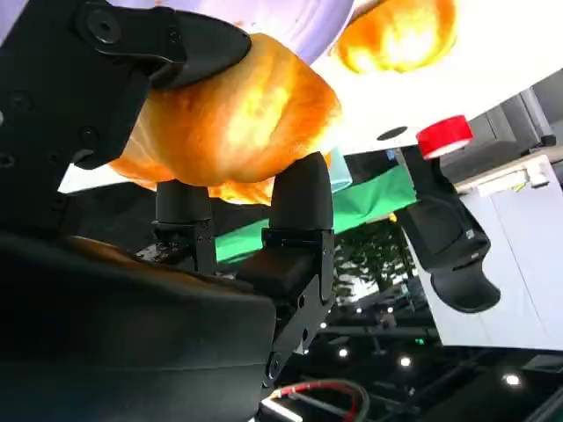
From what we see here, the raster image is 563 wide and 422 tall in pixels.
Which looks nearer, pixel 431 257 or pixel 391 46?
pixel 391 46

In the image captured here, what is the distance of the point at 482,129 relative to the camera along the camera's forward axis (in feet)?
5.873

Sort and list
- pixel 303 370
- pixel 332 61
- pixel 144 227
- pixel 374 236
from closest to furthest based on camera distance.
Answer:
pixel 332 61 → pixel 144 227 → pixel 374 236 → pixel 303 370

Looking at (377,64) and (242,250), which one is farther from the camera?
(242,250)

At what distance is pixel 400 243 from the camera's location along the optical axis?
14.490 ft

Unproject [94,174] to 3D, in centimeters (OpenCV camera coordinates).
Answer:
(-22.5, -4.8, 41.2)

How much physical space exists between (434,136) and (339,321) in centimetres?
560.1

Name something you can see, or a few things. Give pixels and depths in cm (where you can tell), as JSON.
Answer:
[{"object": "black stand", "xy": [446, 237], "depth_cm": 129.0}, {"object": "bread", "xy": [233, 119]}]

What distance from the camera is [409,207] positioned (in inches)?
51.40

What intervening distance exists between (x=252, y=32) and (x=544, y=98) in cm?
234.0

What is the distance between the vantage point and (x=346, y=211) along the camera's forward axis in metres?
0.989

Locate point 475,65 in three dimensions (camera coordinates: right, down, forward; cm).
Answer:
(24.1, -18.6, 42.5)

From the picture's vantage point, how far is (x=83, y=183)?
1.414 feet

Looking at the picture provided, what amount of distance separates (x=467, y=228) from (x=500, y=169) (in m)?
0.538

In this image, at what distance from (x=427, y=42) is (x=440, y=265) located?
119.6 cm

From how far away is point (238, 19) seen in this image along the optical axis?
0.229 m

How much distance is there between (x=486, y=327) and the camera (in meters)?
2.202

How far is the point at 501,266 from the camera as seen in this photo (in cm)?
201.8
